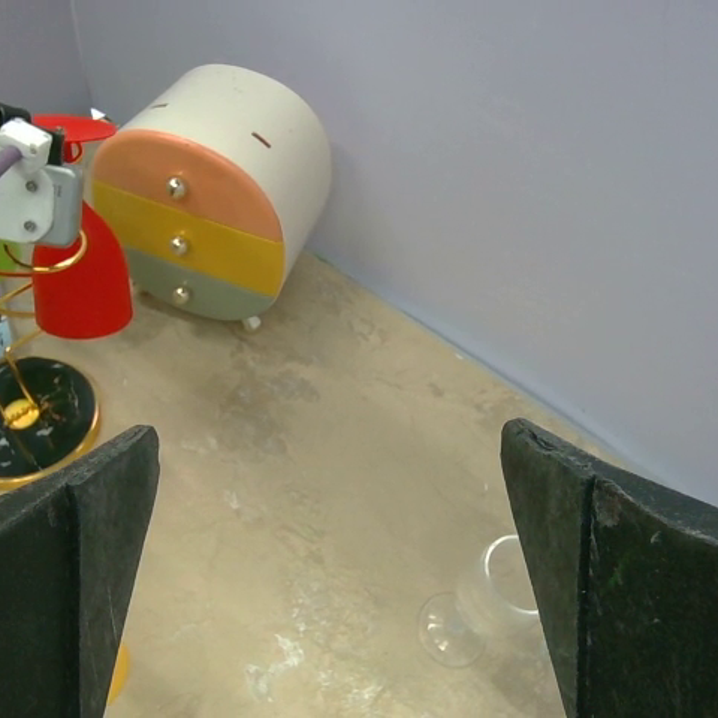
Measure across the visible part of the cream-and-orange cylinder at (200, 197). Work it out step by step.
Physical span: about 28.1 cm
Edge pixels: (151, 292), (264, 76)
Span in pixels = sqrt((264 - 151)^2 + (292 - 76)^2) = 244 px
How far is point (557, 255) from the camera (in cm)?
64.0
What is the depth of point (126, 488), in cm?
12.7
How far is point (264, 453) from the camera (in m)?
0.655
